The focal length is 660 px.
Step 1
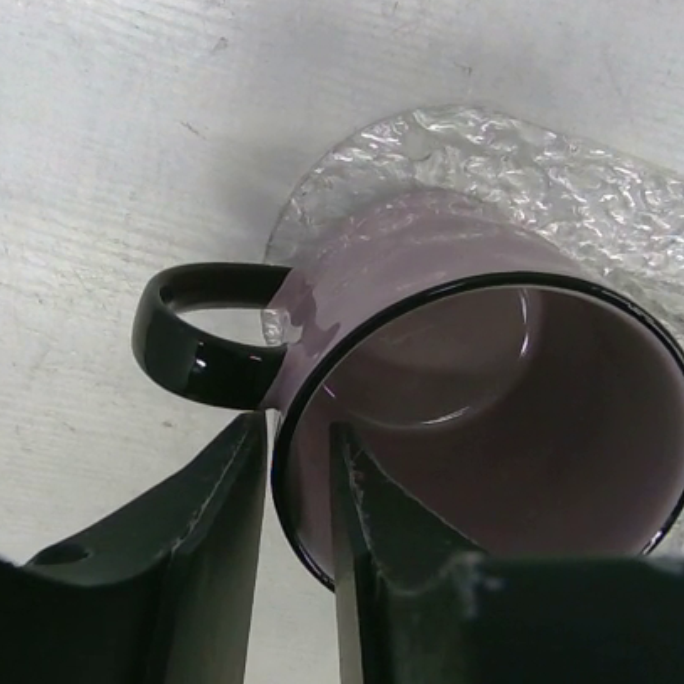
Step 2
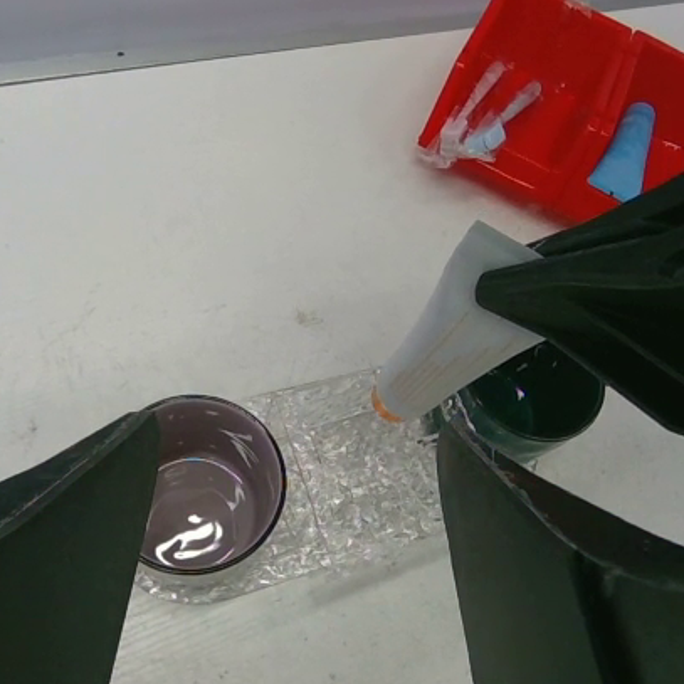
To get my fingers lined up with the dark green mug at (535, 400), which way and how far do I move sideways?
right 15cm
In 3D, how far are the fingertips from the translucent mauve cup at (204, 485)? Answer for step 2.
26cm
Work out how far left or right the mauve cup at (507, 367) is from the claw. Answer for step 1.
right 6cm
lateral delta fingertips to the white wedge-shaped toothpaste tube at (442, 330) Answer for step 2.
right 5cm
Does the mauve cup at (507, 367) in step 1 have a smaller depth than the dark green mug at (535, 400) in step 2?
yes
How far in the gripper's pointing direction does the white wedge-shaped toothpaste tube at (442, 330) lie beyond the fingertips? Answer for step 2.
9cm
